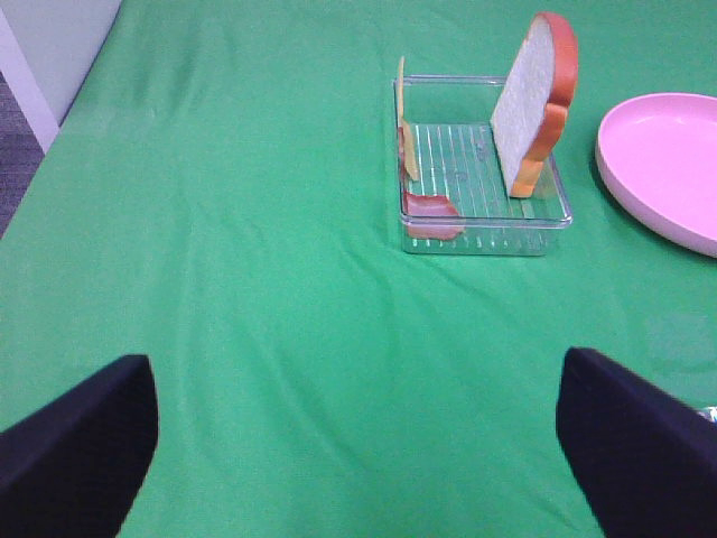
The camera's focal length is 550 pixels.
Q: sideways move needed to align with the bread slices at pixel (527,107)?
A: Right by 151 millimeters
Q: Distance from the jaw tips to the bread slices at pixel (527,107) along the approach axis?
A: Approximately 380 millimeters
